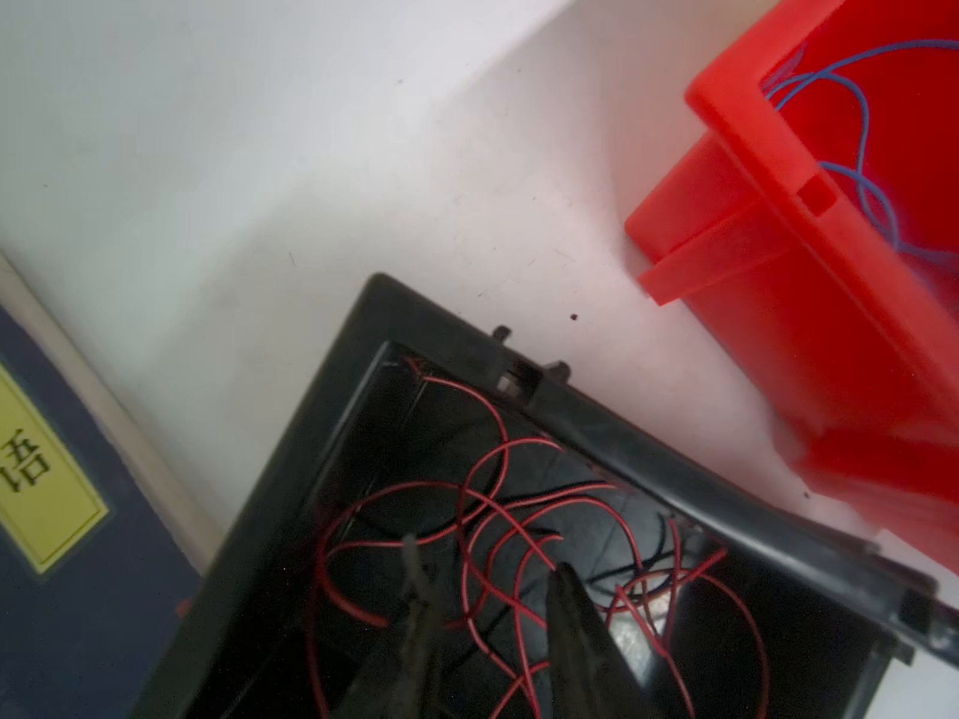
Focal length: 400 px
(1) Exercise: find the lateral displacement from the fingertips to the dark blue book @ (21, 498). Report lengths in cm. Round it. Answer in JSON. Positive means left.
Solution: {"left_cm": 16}
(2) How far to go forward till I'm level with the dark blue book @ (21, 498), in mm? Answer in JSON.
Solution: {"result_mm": 36}
